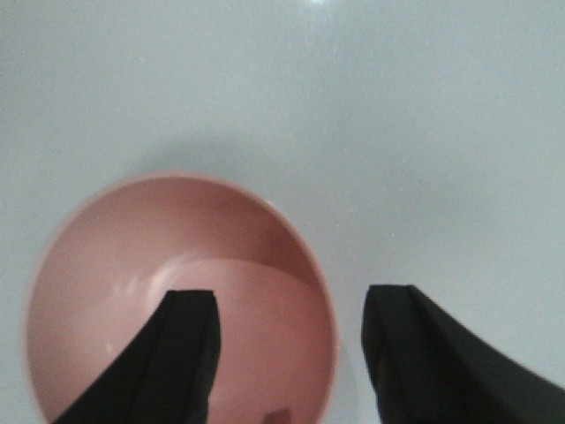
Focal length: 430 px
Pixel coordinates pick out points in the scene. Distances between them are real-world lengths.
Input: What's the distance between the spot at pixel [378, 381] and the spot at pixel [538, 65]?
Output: About 19 centimetres.
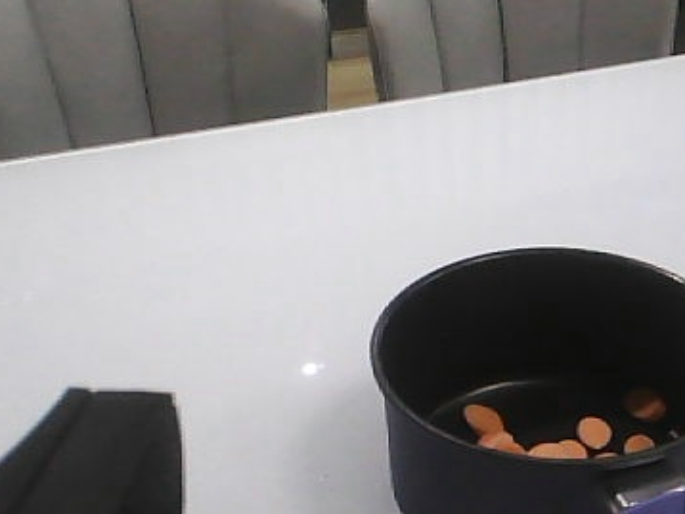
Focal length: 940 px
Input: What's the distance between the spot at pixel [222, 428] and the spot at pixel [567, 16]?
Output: About 102 centimetres.
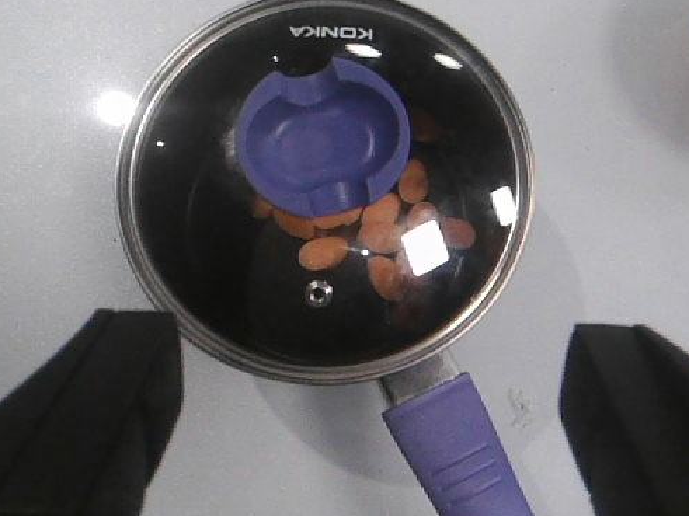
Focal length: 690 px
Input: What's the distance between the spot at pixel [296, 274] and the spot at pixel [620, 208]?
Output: About 19 centimetres.
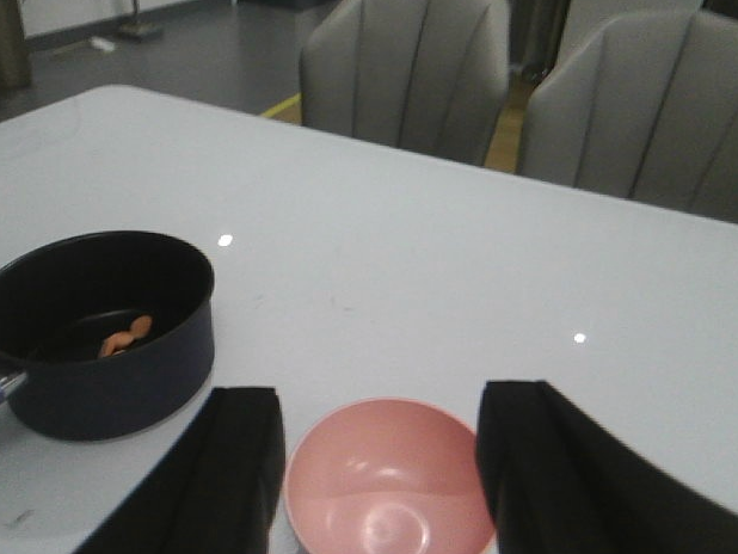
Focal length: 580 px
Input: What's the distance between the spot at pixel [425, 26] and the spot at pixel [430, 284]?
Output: About 83 centimetres.
